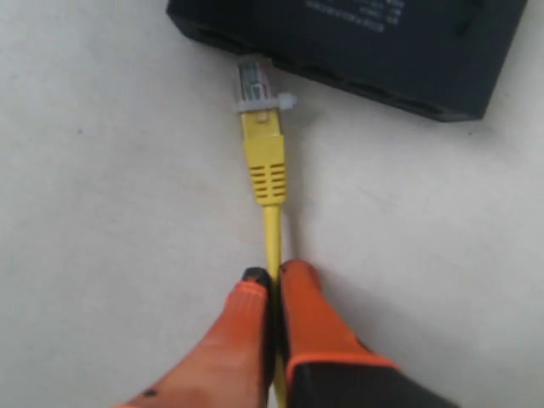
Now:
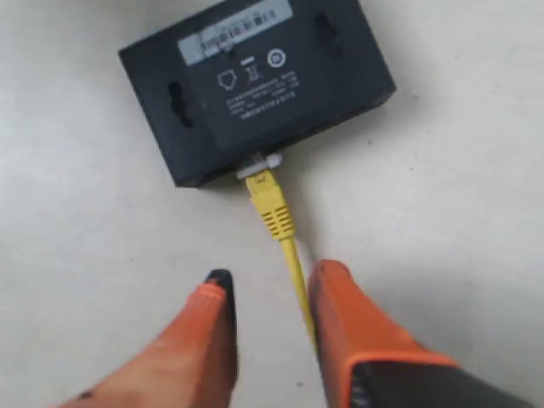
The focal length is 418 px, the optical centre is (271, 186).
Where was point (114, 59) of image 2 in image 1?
out of view
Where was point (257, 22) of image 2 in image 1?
out of view
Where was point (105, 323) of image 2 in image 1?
[23, 205]
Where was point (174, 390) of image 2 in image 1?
on the gripper
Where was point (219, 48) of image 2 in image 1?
out of view
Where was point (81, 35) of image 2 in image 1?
out of view
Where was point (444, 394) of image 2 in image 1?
on the gripper
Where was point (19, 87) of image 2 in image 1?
out of view
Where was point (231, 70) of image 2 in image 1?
out of view
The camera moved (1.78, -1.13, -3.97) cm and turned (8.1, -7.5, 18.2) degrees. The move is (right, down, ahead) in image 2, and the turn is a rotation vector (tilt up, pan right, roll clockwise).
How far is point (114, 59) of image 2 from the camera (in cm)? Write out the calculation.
Same point in image 1: out of view, so can't triangulate
Depth by eye ≈ 17.4 cm
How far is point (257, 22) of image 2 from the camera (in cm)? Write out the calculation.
Same point in image 1: out of view, so can't triangulate
Depth by eye ≈ 14.4 cm
